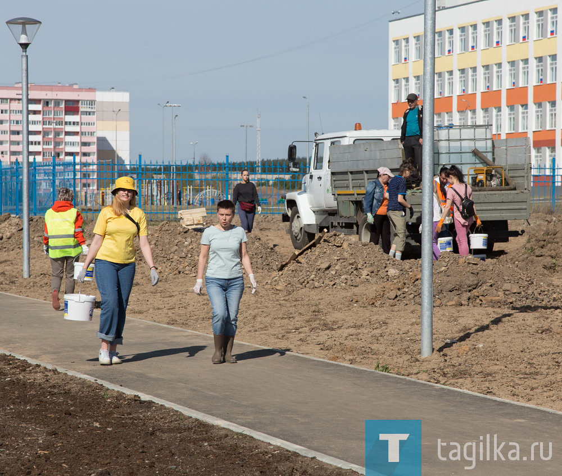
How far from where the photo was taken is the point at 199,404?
6211 mm

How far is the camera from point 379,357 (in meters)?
8.51

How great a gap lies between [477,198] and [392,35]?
6211 centimetres

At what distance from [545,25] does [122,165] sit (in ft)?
140

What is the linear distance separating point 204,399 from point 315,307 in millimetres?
5880

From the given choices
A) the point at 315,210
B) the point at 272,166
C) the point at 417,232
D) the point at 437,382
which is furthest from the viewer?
the point at 272,166

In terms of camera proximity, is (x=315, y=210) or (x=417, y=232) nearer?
(x=417, y=232)

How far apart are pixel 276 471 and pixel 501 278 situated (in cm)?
804

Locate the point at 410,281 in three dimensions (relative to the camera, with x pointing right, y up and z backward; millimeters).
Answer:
(1963, -656, -12211)

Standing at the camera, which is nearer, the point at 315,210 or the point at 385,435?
the point at 385,435

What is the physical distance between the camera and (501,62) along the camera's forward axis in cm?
6378

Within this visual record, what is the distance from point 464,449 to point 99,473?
87.4 inches

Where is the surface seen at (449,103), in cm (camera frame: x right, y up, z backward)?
(1453, 1160, -6931)

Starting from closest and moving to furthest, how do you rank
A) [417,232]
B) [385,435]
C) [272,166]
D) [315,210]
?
[385,435]
[417,232]
[315,210]
[272,166]

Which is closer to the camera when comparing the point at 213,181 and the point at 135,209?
the point at 135,209

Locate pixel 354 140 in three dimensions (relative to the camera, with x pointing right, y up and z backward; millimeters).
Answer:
(1651, 2189, -18141)

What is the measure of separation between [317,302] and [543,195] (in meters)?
23.7

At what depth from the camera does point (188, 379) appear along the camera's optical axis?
719 centimetres

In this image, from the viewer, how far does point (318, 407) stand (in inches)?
243

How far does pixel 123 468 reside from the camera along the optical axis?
183 inches

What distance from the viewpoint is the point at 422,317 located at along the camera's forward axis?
27.1 ft

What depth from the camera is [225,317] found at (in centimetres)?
794

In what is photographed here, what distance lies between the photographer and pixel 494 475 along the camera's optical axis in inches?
179
